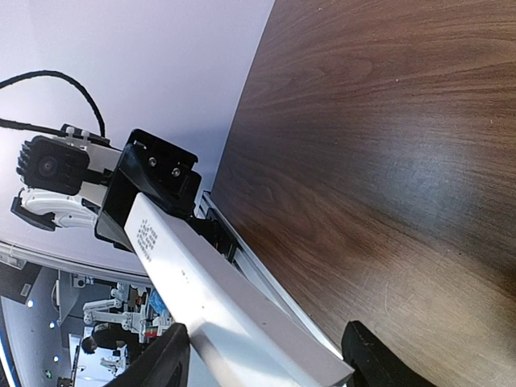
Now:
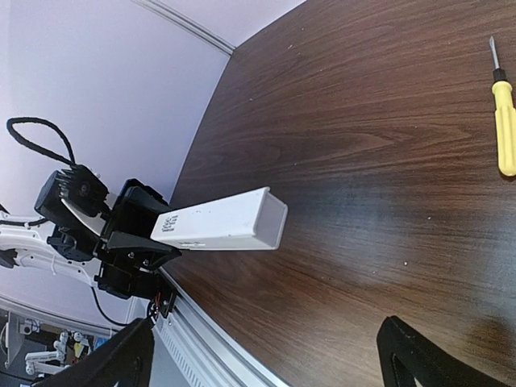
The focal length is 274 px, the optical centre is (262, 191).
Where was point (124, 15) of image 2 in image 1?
out of view
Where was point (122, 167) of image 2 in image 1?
[170, 101]
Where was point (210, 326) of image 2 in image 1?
[277, 293]
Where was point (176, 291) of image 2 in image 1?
[236, 242]
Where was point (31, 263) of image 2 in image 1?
[71, 222]
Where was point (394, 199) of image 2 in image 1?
out of view
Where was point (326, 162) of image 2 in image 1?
[446, 77]
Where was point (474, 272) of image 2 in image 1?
out of view
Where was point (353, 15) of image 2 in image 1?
out of view
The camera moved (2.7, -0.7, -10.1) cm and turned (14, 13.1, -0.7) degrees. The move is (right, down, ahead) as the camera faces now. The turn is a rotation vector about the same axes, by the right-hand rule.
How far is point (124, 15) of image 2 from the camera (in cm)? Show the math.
Same point in image 1: out of view, so can't triangulate
Estimated depth ~ 67.8 cm
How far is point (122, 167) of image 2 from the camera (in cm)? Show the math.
Same point in image 1: (170, 101)
Lens distortion: too large to triangulate
Estimated depth ~ 69.8 cm
